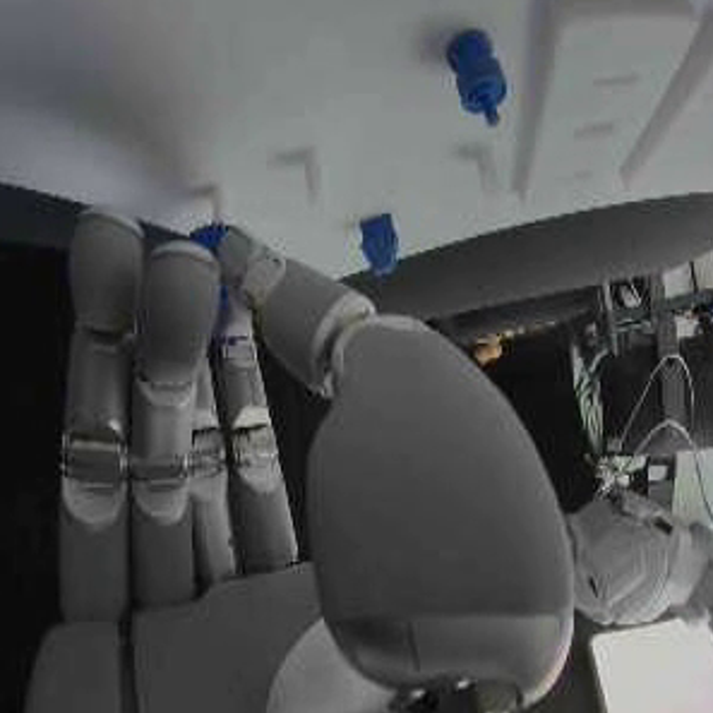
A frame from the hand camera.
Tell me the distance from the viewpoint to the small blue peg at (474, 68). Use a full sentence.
The camera sees the small blue peg at (474, 68) at a depth of 0.075m.
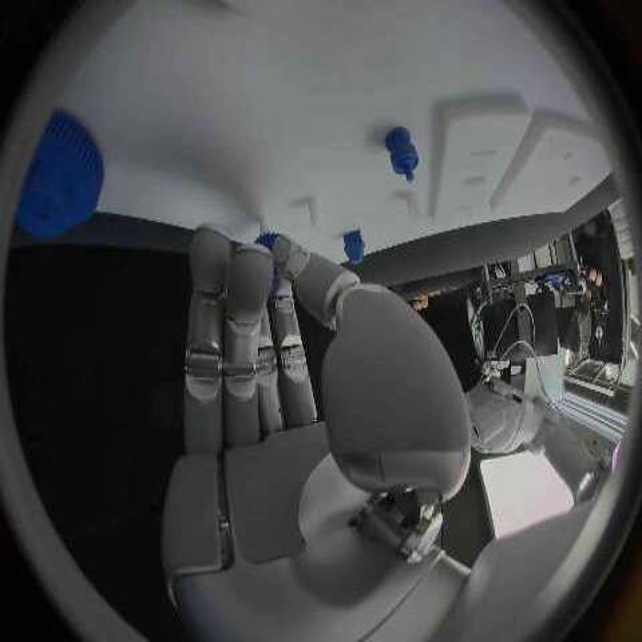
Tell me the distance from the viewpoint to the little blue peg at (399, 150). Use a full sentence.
The camera sees the little blue peg at (399, 150) at a depth of 0.066m.
